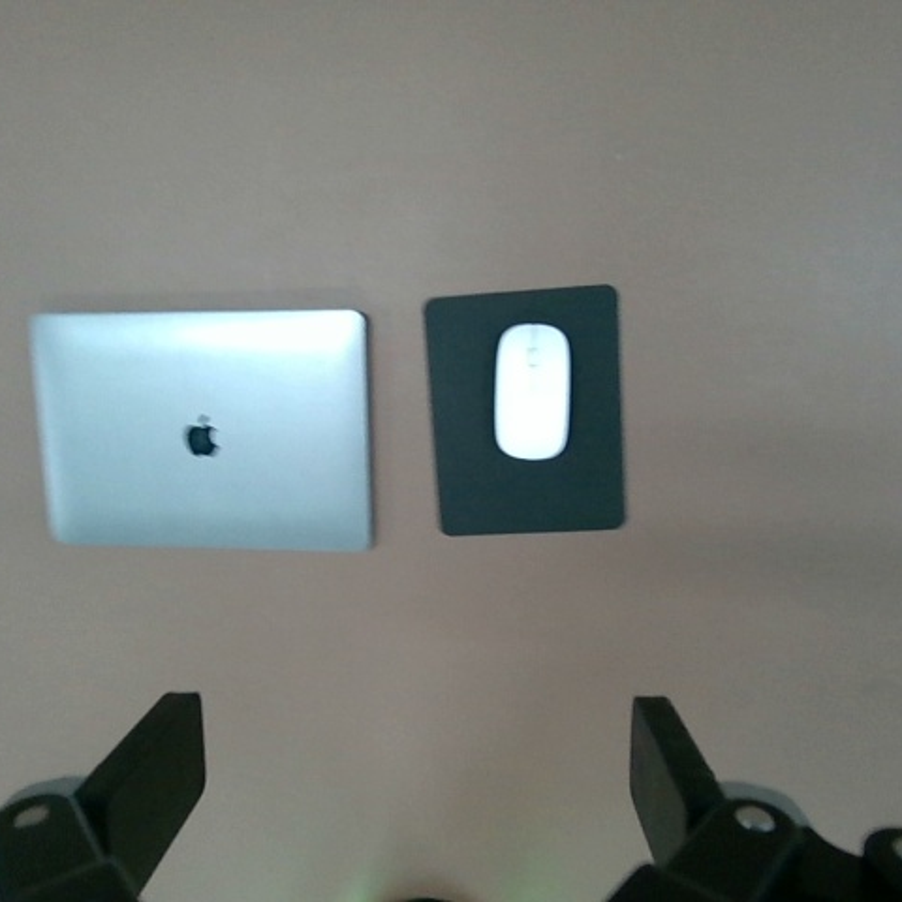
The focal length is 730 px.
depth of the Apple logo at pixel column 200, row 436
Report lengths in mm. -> Close to 646mm.
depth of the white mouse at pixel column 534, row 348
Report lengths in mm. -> Close to 605mm.
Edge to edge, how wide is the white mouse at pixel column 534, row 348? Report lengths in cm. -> 6.1cm wide.
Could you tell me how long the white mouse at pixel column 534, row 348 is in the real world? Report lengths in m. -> Maybe 0.113m.
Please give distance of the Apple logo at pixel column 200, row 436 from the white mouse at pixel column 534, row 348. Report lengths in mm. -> Somewhere around 304mm.
